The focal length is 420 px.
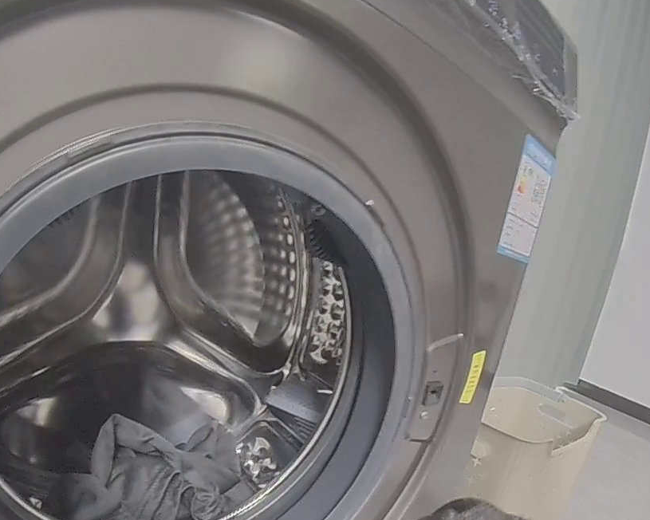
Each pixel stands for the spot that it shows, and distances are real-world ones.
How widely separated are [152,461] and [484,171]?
402mm

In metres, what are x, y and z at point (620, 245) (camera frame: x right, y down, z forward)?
(1.577, -0.169, 1.939)

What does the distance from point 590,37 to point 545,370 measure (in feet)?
4.784

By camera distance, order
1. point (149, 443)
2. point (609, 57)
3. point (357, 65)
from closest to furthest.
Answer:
point (357, 65)
point (149, 443)
point (609, 57)

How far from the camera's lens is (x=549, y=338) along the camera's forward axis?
1.684 m

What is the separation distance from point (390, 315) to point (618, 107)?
75.95 inches

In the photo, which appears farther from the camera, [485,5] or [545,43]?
[545,43]

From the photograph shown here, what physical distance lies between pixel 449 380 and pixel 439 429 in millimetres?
52

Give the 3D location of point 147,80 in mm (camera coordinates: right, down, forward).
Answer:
(-84, -86, 194)

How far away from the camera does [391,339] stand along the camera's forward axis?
0.317 m

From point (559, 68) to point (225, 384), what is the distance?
0.545 metres

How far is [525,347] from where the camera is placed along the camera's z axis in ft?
5.133

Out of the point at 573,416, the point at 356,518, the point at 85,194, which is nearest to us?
the point at 85,194

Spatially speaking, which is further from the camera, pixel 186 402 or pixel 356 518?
pixel 186 402

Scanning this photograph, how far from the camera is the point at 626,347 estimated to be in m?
1.850

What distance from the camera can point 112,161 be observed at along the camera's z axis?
0.601 ft

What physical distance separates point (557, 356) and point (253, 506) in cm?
189.2

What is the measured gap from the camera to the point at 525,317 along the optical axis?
1.510 metres

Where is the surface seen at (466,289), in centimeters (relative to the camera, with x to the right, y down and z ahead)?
(12.2, 2.2, 35.0)

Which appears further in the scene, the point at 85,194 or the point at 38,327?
the point at 38,327

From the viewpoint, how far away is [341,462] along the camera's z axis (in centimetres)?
34.2

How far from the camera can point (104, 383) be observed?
18.60 inches

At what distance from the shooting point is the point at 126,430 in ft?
1.276
